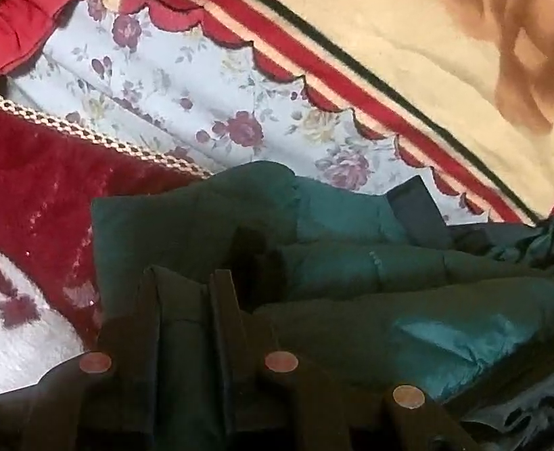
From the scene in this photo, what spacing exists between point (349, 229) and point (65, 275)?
162 mm

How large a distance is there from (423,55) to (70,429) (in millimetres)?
256

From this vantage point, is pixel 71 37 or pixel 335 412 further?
pixel 71 37

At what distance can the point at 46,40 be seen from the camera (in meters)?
0.212

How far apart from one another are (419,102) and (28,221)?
0.248 meters

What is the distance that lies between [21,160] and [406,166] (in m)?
0.247

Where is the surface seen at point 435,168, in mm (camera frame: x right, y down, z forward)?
(110, -36, 270)

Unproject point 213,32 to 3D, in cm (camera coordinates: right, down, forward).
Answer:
(-3.3, -11.0, 21.9)

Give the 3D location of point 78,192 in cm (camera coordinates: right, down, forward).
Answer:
(-11.7, -1.8, 22.7)

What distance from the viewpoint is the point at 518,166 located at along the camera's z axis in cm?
27.0

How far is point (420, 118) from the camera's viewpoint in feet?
0.823

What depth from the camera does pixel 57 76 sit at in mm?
228

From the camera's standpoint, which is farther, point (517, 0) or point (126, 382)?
point (517, 0)

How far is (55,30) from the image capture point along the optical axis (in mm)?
210

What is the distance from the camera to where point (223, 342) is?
0.282 feet

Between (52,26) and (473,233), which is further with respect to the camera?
(473,233)

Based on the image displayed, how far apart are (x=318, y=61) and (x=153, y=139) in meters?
0.114

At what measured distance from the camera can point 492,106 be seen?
250mm

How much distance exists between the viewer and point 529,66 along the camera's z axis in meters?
0.241

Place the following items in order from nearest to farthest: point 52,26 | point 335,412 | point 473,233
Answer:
point 335,412 < point 52,26 < point 473,233

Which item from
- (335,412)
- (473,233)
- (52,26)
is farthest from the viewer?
(473,233)

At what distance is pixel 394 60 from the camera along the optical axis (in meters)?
0.233

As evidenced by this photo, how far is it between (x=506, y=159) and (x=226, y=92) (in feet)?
0.665
